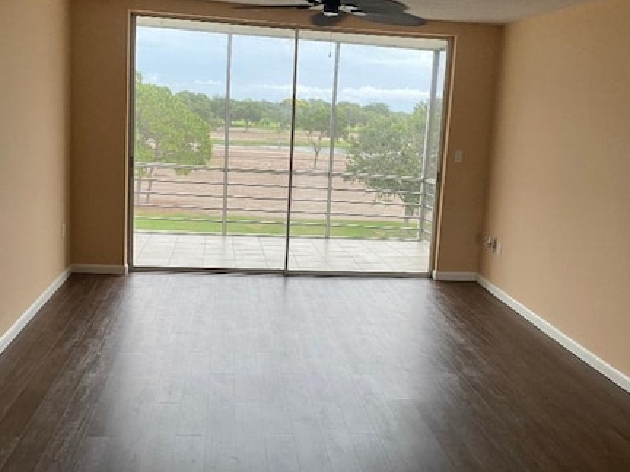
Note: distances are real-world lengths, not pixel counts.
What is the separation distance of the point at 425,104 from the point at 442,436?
5064 mm

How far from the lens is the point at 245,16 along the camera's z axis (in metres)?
6.08

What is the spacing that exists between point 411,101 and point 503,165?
1805mm

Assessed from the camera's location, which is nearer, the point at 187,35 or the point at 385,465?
the point at 385,465

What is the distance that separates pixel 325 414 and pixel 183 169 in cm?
475

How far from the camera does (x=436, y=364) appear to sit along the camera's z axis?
4.38 metres

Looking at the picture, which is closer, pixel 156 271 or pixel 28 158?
pixel 28 158

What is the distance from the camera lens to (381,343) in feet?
15.6

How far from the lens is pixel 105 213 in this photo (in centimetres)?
624

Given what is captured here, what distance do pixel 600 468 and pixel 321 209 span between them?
519 centimetres

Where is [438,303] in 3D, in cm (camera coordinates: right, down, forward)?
(104, 57, 590)

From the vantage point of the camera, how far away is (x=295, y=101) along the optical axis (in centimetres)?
646

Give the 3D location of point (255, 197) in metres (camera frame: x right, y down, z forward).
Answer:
(-0.65, -0.42, 7.76)

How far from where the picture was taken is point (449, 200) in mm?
6661

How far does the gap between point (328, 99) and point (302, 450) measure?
5021mm

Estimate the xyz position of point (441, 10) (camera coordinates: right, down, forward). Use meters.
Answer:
(1.01, -1.80, 5.61)

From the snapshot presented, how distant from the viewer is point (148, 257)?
7.08 metres

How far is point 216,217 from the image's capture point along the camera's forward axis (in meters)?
8.00

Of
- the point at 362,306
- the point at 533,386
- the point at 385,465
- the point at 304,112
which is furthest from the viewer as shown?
the point at 304,112

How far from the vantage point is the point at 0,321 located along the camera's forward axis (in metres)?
4.28

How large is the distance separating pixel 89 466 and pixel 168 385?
927 mm

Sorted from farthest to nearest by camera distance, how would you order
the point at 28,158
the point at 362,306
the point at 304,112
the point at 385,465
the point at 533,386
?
the point at 304,112 → the point at 362,306 → the point at 28,158 → the point at 533,386 → the point at 385,465

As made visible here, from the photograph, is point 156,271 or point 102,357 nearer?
point 102,357
